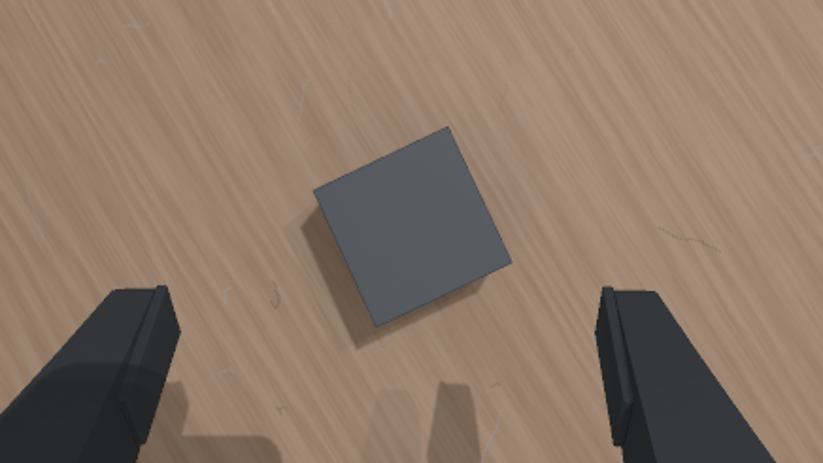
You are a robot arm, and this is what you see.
1. left or right to line up w/ point 637,50?
Right
2. How far is the block at pixel 412,227 in front of your fingers, counting only the gripper's forward direction, in cm?
6.6 cm
3. How far should the end effector advance along its axis to be level with point 637,50, in cm?
12.8 cm
